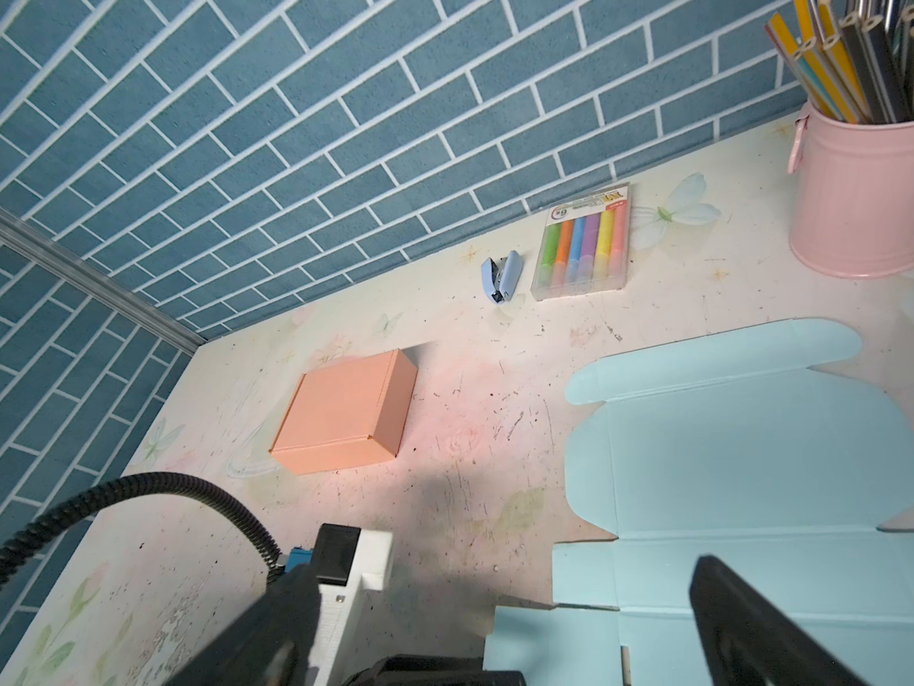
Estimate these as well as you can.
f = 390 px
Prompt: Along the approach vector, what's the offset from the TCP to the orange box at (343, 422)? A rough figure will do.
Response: Roughly 28 cm

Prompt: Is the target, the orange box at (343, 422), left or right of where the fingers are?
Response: Left

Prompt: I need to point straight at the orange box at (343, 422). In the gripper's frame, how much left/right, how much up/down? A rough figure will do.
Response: Left: 16 cm, down: 15 cm

